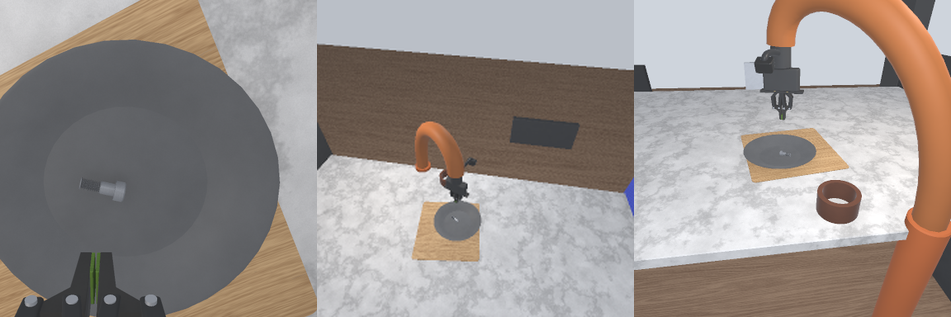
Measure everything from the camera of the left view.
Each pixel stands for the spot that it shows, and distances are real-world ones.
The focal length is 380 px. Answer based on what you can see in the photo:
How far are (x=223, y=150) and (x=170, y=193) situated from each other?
55mm

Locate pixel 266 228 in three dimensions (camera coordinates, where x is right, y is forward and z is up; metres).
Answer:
(0.082, 0.301, -0.053)

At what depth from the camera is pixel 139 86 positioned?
27.1cm

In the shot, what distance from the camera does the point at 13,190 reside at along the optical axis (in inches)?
11.33

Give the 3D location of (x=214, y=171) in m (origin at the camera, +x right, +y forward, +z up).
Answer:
(0.043, 0.302, -0.010)

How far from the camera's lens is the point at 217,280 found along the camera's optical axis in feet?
1.042

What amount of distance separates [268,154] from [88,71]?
0.140 m

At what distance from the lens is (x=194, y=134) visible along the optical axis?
0.292 m

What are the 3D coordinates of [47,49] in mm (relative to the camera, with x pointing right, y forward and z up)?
(-80, 268, 79)

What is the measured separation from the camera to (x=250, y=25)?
27.5cm

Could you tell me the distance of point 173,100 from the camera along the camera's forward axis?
0.911ft

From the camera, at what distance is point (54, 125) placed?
279mm

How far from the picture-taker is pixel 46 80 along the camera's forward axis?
0.254 m

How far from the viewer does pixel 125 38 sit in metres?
0.269

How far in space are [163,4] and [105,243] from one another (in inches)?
7.56
